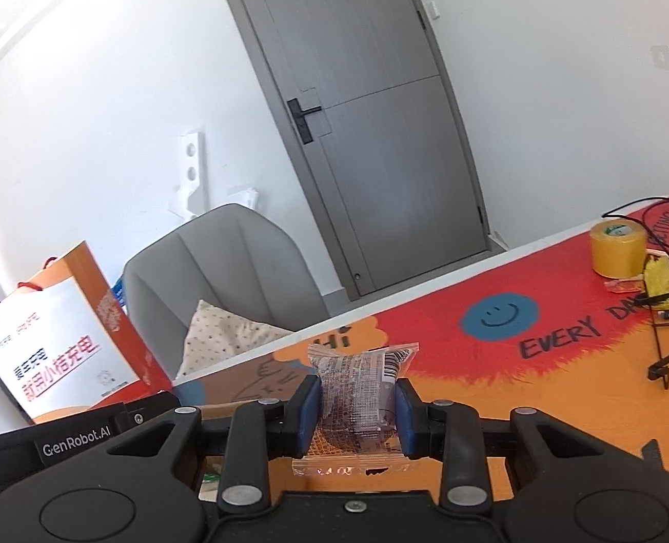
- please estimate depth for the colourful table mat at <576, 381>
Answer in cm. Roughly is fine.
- Approximately 29 cm.
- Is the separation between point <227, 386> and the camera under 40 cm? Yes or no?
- No.
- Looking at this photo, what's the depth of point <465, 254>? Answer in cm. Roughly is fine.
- The depth is 206 cm.
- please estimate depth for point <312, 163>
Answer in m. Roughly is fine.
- Estimated at 1.83 m.
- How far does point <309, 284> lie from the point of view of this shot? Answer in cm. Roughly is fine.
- I'd say 98 cm.
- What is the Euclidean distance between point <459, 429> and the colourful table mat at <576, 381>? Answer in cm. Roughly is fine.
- About 29 cm.
